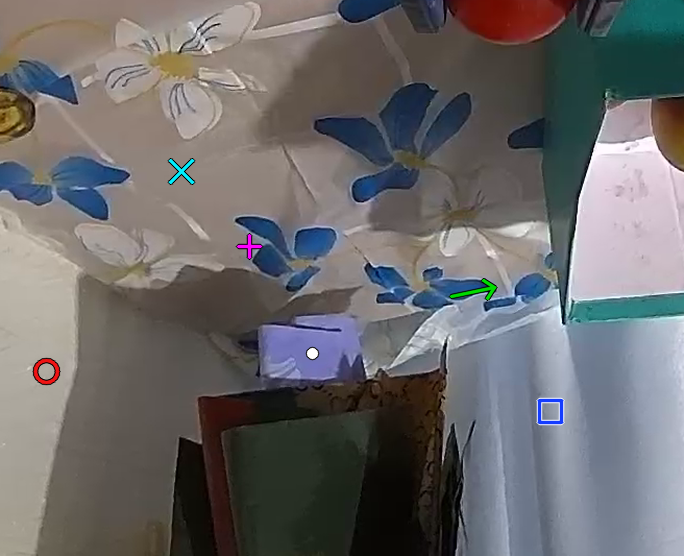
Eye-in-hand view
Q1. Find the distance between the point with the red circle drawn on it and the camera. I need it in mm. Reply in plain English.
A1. It's about 563 mm away.

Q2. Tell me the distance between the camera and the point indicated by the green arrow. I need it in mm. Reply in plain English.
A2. Depth: 636 mm.

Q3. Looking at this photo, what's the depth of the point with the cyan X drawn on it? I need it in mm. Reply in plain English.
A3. I'd estimate 479 mm.

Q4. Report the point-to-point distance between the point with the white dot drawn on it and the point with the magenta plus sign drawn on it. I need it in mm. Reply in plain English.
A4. I get 100 mm.

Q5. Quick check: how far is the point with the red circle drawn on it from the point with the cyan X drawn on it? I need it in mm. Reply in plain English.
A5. ~205 mm

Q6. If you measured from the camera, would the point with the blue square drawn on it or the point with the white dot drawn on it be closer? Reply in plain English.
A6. The point with the white dot drawn on it is nearer.

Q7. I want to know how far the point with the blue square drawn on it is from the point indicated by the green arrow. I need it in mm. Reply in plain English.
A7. They're about 115 mm apart.

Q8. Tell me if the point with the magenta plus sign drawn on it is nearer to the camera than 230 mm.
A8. No.

